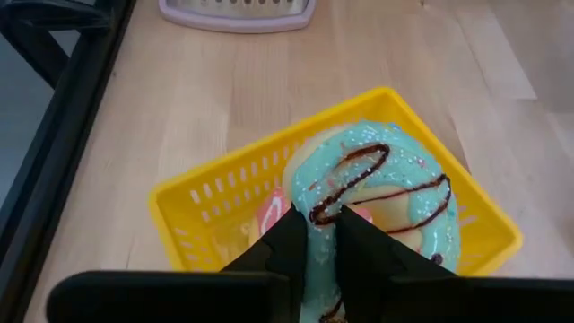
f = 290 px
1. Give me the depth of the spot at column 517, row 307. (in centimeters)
3.5
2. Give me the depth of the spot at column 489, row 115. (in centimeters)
25.4
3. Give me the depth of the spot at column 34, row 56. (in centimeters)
23.5
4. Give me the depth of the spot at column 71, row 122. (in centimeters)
19.7
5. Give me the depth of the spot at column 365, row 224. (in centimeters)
8.5
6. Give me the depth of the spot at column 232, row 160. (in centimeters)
14.8
